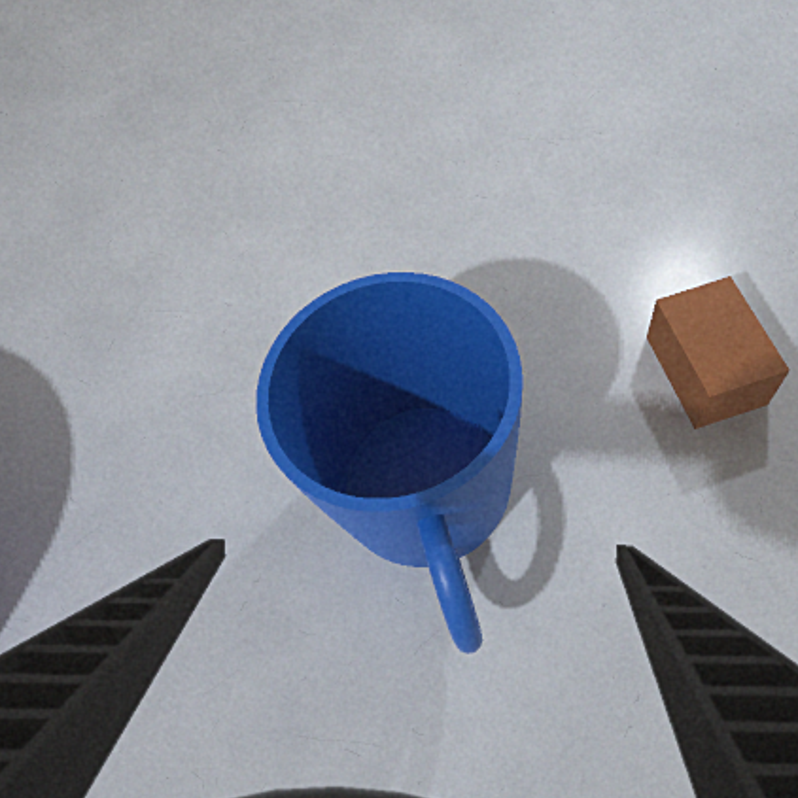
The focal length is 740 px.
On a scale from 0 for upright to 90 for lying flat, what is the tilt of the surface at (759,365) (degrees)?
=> around 90 degrees
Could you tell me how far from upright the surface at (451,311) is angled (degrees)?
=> around 2 degrees
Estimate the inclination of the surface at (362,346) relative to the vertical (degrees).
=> around 4 degrees
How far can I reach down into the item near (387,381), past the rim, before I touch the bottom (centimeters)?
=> around 9.7 cm
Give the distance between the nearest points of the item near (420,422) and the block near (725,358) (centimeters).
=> around 8.4 cm
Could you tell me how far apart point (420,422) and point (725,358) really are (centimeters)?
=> around 14.2 cm
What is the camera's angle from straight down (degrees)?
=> around 28 degrees
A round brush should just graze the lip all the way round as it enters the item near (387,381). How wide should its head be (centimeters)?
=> around 8.5 cm
